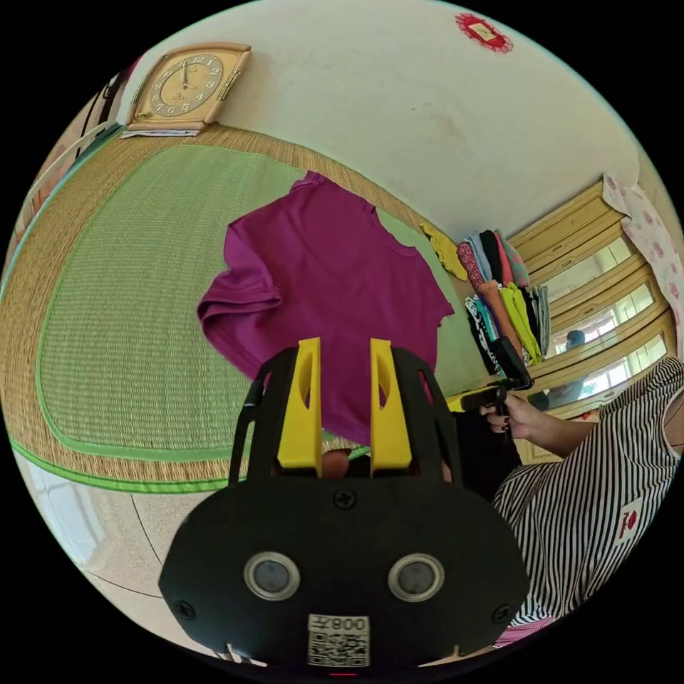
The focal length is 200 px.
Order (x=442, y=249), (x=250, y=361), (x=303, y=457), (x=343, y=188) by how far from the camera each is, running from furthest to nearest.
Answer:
(x=442, y=249) > (x=343, y=188) > (x=250, y=361) > (x=303, y=457)

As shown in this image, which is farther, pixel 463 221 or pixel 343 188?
pixel 463 221

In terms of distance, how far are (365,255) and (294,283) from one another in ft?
0.887

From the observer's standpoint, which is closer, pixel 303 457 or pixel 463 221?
pixel 303 457

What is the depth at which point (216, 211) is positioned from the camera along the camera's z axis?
31.5 cm

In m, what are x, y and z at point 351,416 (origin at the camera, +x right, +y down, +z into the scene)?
(0.012, 0.115, 0.323)

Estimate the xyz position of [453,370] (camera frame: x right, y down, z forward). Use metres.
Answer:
(0.360, 0.074, 0.602)

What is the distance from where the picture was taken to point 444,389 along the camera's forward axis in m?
0.529

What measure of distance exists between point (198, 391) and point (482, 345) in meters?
1.056

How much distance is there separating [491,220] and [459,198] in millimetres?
464

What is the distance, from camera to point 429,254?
2.878ft

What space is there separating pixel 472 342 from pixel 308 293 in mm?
773

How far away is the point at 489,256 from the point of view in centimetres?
110.3

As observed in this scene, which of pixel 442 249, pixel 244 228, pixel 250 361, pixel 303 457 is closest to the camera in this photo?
pixel 303 457

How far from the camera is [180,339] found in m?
0.224

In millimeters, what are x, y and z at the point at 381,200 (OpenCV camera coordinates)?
(183, -718, 818)

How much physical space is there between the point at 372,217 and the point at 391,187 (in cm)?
54.1

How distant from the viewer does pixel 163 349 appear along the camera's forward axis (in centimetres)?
20.6

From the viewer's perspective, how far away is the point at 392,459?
0.204ft

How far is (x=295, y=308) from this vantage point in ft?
1.107

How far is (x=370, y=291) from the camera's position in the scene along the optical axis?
481 millimetres

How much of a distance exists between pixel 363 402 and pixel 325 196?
599 mm

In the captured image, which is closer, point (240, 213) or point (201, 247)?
point (201, 247)
